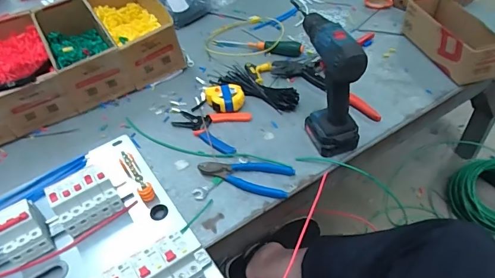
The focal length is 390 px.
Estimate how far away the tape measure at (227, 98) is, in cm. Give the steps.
Edges: (205, 97), (245, 97)
Real size across the line of sight: about 8.2 cm
Size in pixels = 245 - 205 = 40 px
Distance = focal length * real size / size in pixels = 390 * 8.2 / 40 = 79.9 cm
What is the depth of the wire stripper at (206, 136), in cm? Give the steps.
Edges: (179, 112), (251, 114)
Real size across the line of sight: about 14.1 cm
Size in pixels = sqrt((251 - 179)^2 + (114 - 112)^2) = 72 px
Distance = focal length * real size / size in pixels = 390 * 14.1 / 72 = 76.4 cm
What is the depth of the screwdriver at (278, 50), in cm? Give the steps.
Edges: (217, 46), (303, 46)
Real size across the line of sight: about 20.8 cm
Size in pixels = 303 - 217 = 86 px
Distance = focal length * real size / size in pixels = 390 * 20.8 / 86 = 94.3 cm
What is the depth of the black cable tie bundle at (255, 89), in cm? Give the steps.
Edges: (217, 76), (295, 108)
Real size across the line of sight: about 17.6 cm
Size in pixels = sqrt((295 - 217)^2 + (108 - 76)^2) = 84 px
Distance = focal length * real size / size in pixels = 390 * 17.6 / 84 = 81.7 cm
